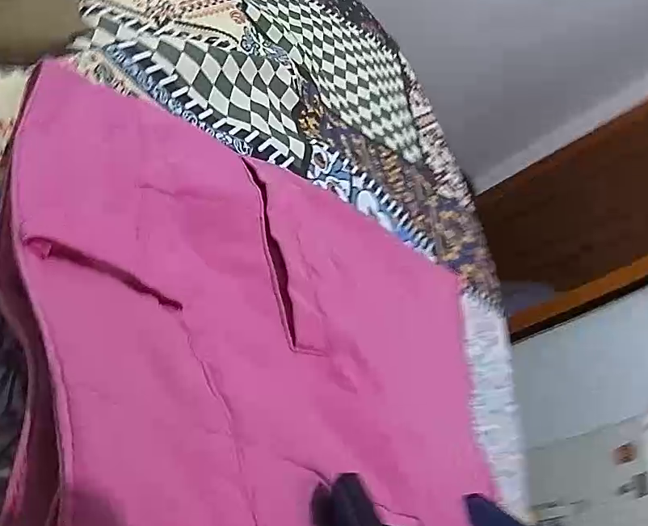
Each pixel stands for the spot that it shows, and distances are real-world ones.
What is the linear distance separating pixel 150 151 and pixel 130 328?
0.08 metres

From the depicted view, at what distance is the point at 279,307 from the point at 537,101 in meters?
2.28

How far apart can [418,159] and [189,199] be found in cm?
41.0

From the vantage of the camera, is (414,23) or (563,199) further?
(563,199)

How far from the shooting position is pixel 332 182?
1.101 feet

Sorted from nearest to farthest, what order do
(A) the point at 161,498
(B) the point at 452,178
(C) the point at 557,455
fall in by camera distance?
(A) the point at 161,498 → (B) the point at 452,178 → (C) the point at 557,455

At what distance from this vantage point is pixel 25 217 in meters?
0.11

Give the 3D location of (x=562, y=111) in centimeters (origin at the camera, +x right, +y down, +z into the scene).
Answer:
(116.2, -76.2, 211.9)

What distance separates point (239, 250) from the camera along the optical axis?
0.18m

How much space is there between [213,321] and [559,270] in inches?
84.39

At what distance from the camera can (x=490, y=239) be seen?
2310mm

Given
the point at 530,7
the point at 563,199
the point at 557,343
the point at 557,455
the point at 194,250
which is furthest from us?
the point at 563,199

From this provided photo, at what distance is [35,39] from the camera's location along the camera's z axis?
18.4 cm

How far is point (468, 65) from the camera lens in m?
1.86

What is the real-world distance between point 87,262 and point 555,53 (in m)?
2.19

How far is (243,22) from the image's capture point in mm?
352

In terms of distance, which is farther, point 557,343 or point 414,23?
point 414,23

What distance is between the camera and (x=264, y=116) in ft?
1.00

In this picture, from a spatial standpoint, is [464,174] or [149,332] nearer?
[149,332]

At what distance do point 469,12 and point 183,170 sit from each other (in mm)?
1818

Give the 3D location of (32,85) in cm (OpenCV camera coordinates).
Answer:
(-10.2, -7.2, 15.4)

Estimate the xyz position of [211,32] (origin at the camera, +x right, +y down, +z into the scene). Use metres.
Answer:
(-0.072, -0.170, 0.327)

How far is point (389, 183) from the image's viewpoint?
464mm
